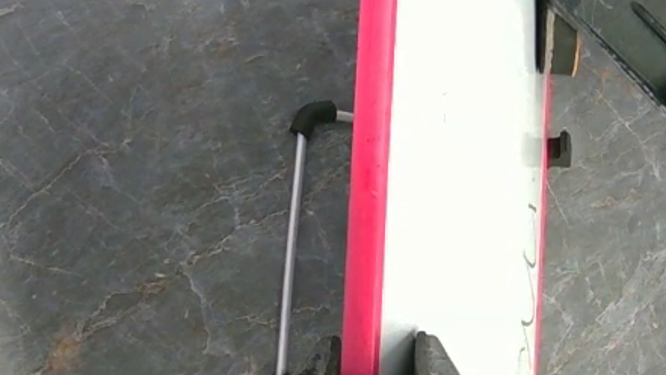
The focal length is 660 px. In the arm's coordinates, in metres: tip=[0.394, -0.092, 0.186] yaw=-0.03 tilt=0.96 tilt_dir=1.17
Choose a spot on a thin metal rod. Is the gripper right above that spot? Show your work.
Thin metal rod: pixel (299, 156)
Where the gripper would land: (204, 302)
Gap right in the image ≈ 0.048 m
Gap up in the image ≈ 0.071 m
Image right, in the arm's axes = (cos(yaw), sin(yaw)) = (cos(-0.03), sin(-0.03)) = (1.000, -0.030)
Image up, in the arm's axes = (-sin(yaw), cos(yaw)) = (0.030, 1.000)
Move = gap right × image right + gap up × image up = 0.048 × (1.000, -0.030) + 0.071 × (0.030, 1.000) = (0.050, 0.070) m
Goal = tip + move = (0.394, -0.092) + (0.050, 0.070) = (0.444, -0.022) m
Distance to move = √(0.050² + 0.070²) = 0.086 m
Lined up (within 0.02 m)? 0.086 ≥ 0.02, so no
